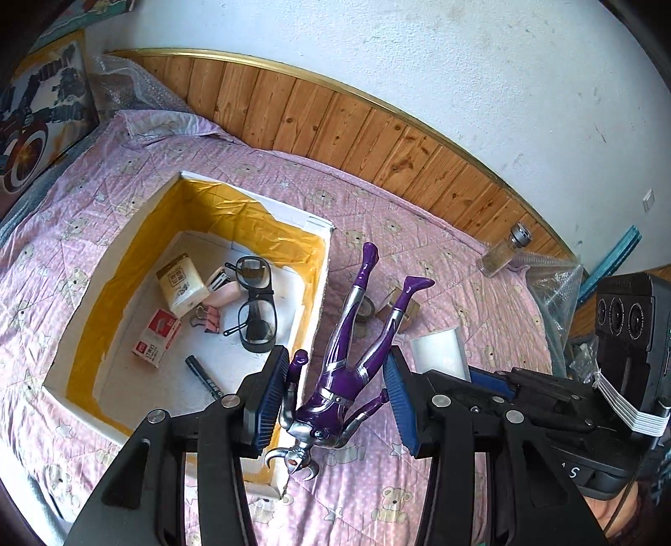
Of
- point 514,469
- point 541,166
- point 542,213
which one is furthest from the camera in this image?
point 542,213

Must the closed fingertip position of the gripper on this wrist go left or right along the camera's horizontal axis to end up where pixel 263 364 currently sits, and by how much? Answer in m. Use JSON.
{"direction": "left", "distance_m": 0.092}

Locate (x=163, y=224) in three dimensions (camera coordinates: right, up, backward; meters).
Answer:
(-0.232, 0.082, -0.286)

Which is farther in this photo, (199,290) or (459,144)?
(459,144)

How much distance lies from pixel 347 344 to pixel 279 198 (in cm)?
44.8

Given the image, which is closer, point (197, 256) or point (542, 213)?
point (197, 256)

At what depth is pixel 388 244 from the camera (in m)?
0.546

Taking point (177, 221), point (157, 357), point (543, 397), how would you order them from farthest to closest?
point (177, 221), point (157, 357), point (543, 397)

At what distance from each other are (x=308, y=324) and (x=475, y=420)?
0.201 metres

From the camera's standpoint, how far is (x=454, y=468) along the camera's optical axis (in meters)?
0.048

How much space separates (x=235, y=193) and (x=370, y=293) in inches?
10.78

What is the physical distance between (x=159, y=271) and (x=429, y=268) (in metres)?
0.527

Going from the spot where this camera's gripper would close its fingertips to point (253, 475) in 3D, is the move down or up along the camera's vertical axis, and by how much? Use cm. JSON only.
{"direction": "down", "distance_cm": 17.7}

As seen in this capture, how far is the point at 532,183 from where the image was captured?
1.763 feet

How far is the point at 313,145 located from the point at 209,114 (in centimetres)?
29.1

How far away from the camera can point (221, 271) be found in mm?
332

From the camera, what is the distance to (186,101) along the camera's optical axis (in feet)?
1.493

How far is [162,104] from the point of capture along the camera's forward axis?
0.411 metres

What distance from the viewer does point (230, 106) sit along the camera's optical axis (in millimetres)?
480

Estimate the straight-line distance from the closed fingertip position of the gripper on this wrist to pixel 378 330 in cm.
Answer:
29.0

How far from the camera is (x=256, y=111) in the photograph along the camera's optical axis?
49.3 centimetres

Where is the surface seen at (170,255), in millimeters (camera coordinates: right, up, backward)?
(-245, 44, -324)

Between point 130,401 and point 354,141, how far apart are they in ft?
2.142

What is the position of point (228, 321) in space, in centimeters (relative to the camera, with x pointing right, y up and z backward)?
(-14.2, -4.8, -31.8)

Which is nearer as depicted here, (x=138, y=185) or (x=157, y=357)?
(x=157, y=357)

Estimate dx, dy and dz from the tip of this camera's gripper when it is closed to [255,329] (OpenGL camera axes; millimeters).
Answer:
(-104, -24, -193)

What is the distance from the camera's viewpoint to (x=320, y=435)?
9.8 cm
